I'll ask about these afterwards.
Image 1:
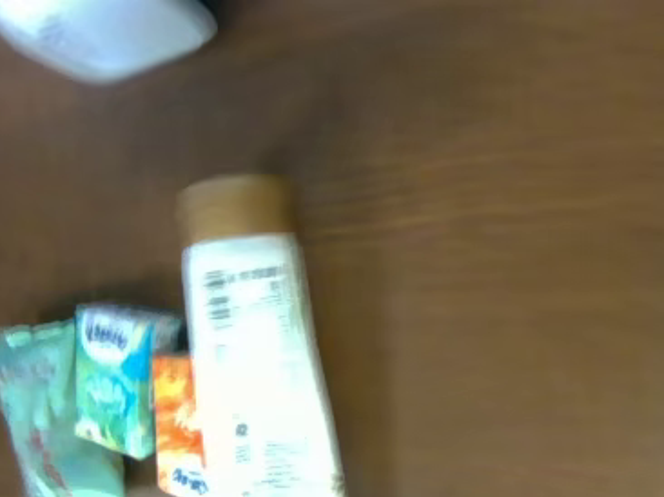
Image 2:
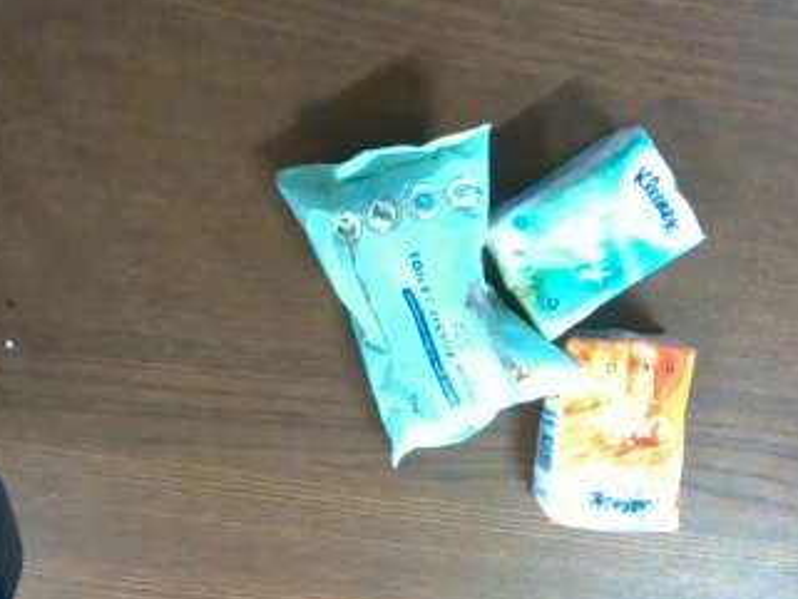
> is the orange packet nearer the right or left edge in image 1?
Left.
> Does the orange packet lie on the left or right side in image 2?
Right.
